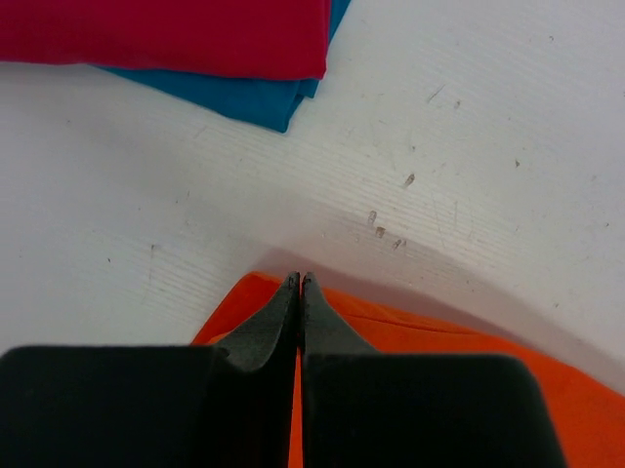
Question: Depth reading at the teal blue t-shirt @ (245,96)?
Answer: ~21.0 cm

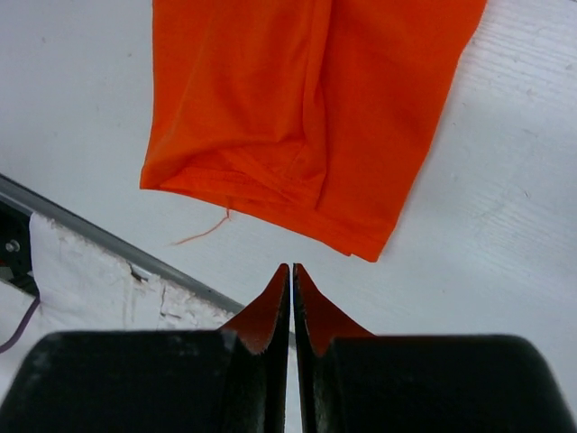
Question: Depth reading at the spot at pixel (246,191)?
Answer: ~26.1 cm

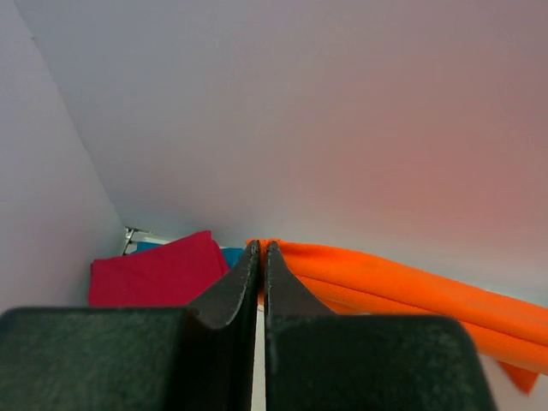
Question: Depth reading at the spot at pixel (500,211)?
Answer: ~48.9 cm

